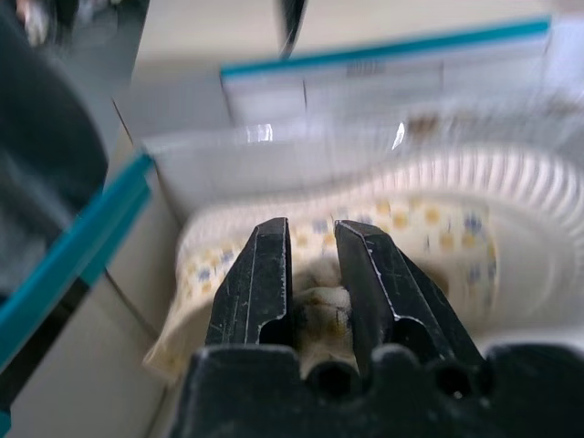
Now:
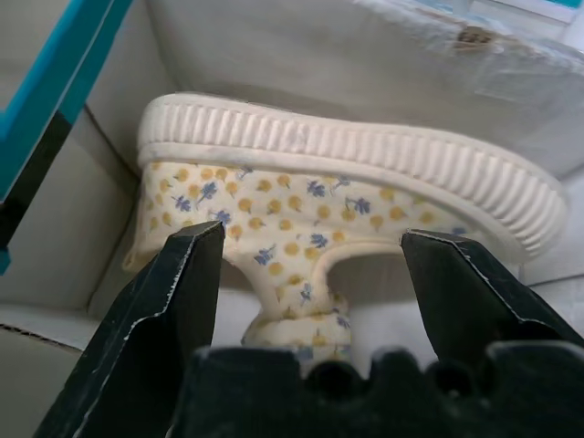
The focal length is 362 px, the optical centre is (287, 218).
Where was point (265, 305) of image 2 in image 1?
out of view
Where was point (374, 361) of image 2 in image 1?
on the gripper
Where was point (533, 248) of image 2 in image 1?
out of view
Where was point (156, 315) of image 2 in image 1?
on the gripper
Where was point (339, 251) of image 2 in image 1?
out of view
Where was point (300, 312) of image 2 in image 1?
out of view
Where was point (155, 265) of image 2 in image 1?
on the gripper
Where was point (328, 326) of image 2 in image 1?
out of view
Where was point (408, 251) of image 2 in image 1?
on the gripper
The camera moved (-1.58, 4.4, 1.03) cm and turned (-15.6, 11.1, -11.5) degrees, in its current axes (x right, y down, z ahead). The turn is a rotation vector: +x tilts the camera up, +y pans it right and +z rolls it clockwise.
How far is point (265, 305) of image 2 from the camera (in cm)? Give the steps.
Match in image 1: out of view, so can't triangulate
Estimated depth ≈ 13.0 cm
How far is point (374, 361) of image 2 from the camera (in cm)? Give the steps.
Match in image 1: it moves with the camera, so can't triangulate
Estimated depth ≈ 6.2 cm
